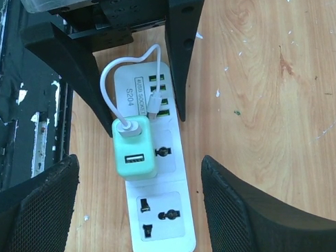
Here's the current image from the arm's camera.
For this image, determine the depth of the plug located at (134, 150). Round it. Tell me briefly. The range from the camera to the plug located at (134, 150) is 0.19 m.
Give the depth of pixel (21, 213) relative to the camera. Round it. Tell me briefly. Relative to the camera, pixel (21, 213) sits at a depth of 0.08 m.
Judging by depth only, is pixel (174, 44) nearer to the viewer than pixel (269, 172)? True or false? True.
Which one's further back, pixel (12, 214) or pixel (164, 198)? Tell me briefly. Out of pixel (12, 214) and pixel (164, 198), the one further from the camera is pixel (164, 198).
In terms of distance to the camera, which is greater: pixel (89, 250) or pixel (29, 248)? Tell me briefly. Given pixel (89, 250) and pixel (29, 248), the farther one from the lens is pixel (89, 250).
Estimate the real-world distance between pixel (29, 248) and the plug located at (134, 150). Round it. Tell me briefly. The distance from pixel (29, 248) to the plug located at (134, 150) is 0.11 m.
